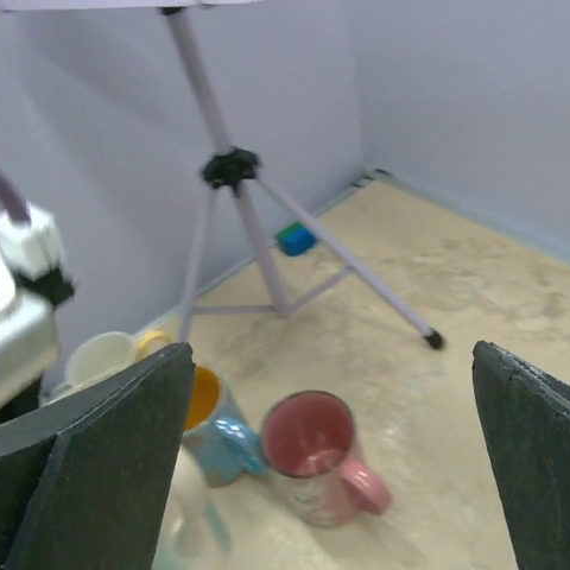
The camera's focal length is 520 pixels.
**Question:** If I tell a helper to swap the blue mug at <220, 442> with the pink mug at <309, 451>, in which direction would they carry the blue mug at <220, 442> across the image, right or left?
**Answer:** right

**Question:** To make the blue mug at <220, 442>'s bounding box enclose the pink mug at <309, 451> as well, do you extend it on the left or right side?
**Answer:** right

